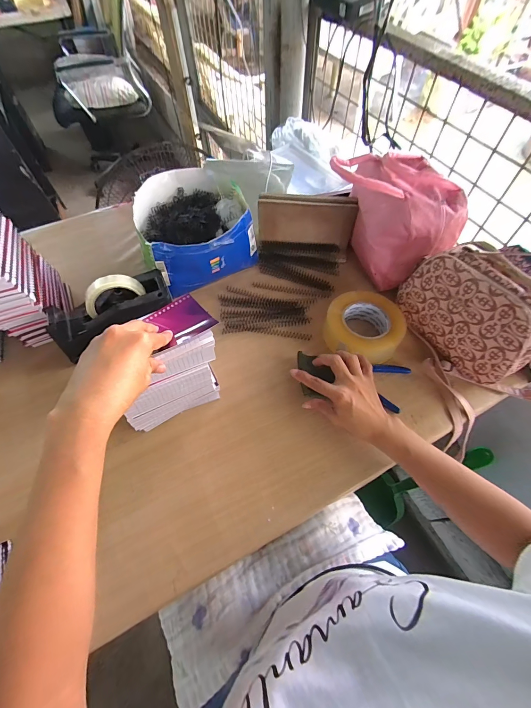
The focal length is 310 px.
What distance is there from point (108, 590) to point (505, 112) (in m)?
0.876

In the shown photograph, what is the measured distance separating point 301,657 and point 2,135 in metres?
2.414

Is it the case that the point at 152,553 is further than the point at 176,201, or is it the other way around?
the point at 176,201

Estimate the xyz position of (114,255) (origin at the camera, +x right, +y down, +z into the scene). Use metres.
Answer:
(-0.354, -0.231, 0.716)

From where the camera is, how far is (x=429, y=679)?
19.2 cm

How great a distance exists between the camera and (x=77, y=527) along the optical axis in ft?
0.788

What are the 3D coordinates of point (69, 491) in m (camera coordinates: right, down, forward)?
(-0.153, 0.107, 0.238)

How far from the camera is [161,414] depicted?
465 millimetres

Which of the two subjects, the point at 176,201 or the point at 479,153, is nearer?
the point at 479,153

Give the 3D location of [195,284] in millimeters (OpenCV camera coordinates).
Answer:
(-141, -139, 612)

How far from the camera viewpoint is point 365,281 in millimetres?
639

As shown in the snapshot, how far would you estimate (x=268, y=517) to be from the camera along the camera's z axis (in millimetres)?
423

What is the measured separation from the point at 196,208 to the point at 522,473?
92.8 cm

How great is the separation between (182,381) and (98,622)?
0.296m

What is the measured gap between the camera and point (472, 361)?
0.498m

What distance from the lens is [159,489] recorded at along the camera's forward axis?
0.441m

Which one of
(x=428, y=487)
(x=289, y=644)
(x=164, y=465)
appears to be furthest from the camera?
(x=164, y=465)

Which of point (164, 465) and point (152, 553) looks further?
point (164, 465)

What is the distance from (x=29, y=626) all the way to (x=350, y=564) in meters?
0.445

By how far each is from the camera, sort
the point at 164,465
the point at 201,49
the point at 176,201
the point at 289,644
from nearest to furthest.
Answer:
the point at 289,644 → the point at 164,465 → the point at 176,201 → the point at 201,49

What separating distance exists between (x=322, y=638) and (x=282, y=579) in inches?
13.26

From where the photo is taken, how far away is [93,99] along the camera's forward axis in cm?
200.1

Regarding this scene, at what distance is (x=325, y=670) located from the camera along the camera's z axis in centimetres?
21.9
